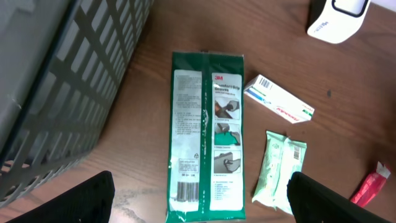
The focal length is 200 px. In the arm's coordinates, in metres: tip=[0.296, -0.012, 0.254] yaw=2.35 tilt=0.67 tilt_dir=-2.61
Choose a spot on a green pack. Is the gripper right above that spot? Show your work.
Green pack: at (207, 136)
Where the gripper would land: (169, 158)
Offset right in the picture ≈ 0.065 m
Offset up in the picture ≈ 0.039 m
Picture right, in the arm's axes = (cos(yaw), sin(yaw)) = (cos(2.35), sin(2.35)) = (-0.703, 0.711)
Picture up, in the arm's axes = (-sin(yaw), cos(yaw)) = (-0.711, -0.703)
Move = offset right * picture right + offset up * picture up = 0.065 * (-0.703, 0.711) + 0.039 * (-0.711, -0.703) = (-0.073, 0.019) m
Goal = tip + move = (0.296, -0.012) + (-0.073, 0.019) = (0.223, 0.007) m
Length of the move = sqrt((-0.073)^2 + 0.019^2) = 0.075 m
Lined up (within 0.02 m)? 0.075 >= 0.02, so no
